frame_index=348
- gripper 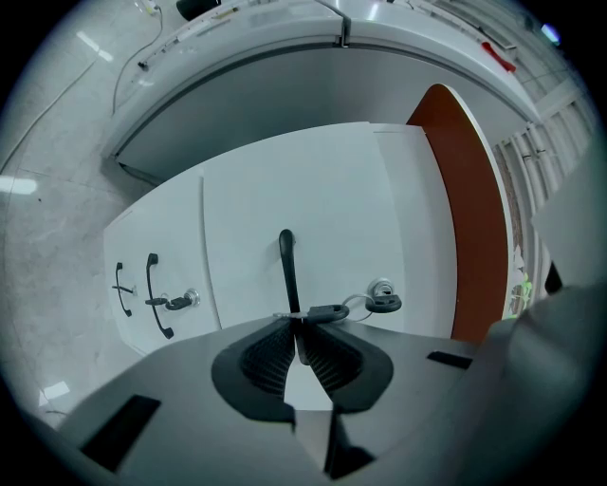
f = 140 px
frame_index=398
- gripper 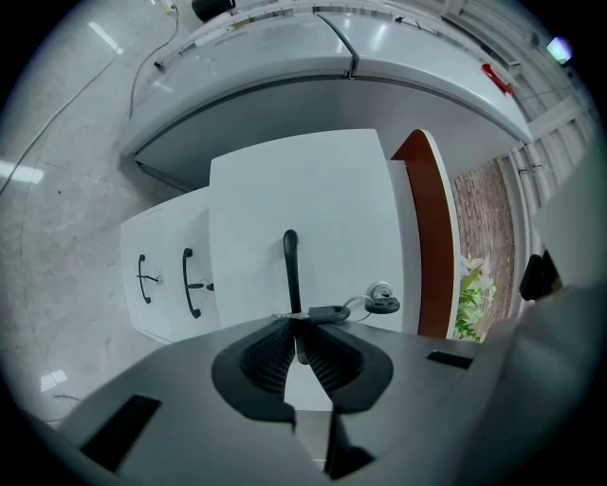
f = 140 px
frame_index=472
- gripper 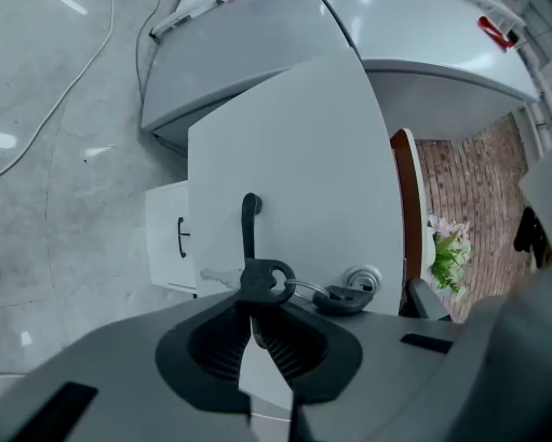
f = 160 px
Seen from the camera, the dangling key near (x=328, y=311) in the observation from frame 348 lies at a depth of 3.6 inches.
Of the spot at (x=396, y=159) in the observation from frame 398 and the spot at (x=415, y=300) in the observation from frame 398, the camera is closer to the spot at (x=415, y=300) in the observation from frame 398.
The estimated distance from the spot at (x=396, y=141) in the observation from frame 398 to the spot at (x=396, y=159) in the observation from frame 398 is 12.3 inches.
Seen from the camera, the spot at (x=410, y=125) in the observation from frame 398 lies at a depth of 11.6 inches.
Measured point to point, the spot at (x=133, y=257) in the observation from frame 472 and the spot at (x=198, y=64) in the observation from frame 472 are 25.5 inches apart.
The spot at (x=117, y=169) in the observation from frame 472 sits 14.0 inches from the camera.
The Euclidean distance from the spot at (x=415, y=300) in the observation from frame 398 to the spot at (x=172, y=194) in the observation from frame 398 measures 33.1 inches.
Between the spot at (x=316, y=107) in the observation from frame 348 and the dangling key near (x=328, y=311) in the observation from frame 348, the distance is 16.4 inches.
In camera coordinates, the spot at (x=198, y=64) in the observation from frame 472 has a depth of 13.2 inches.
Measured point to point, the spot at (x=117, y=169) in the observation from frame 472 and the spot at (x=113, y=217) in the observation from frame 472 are 6.1 inches apart.
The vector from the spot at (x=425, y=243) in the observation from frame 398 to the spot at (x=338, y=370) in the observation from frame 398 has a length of 7.8 inches.
